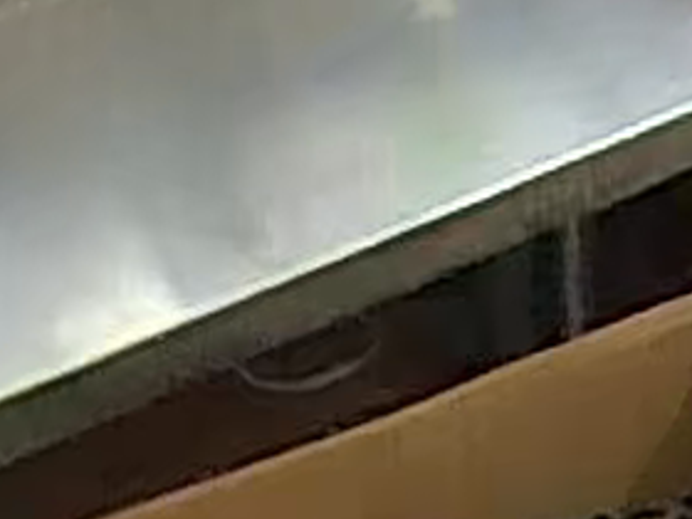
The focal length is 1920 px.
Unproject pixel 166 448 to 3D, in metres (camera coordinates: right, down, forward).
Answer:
(-0.077, 0.082, 0.826)

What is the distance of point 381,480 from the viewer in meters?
0.913

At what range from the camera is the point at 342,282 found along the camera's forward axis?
825mm

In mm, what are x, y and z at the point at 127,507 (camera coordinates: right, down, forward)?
(-98, 111, 852)

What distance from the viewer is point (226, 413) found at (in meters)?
0.840

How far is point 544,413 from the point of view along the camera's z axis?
94.2cm

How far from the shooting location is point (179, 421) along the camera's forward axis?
0.818 m

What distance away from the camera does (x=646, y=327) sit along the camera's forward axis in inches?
37.83

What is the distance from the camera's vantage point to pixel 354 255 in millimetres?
795

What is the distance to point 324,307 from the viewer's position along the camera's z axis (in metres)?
0.853

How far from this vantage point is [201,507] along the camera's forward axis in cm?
85.5
